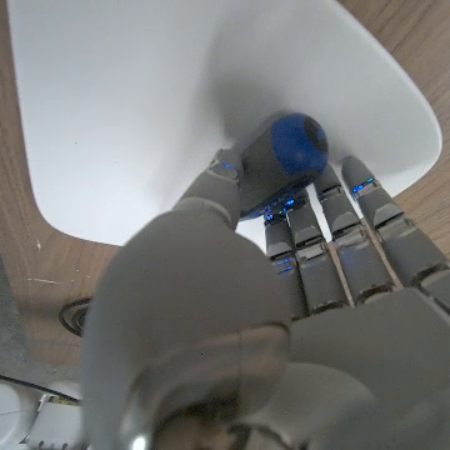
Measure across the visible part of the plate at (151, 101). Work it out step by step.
Real size: about 23.5 cm
Edge pixels: (21, 123), (438, 123)
Apparent size = 438 - 21 = 417 px
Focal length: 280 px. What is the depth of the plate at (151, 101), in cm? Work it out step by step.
Depth = focal length * real size / apparent size = 280 * 23.5 / 417 = 15.8 cm
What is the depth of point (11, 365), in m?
0.681
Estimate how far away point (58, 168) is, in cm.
17.6
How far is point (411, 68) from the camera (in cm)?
13.9
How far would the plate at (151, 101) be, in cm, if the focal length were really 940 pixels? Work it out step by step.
Depth = focal length * real size / apparent size = 940 * 23.5 / 417 = 53.0 cm
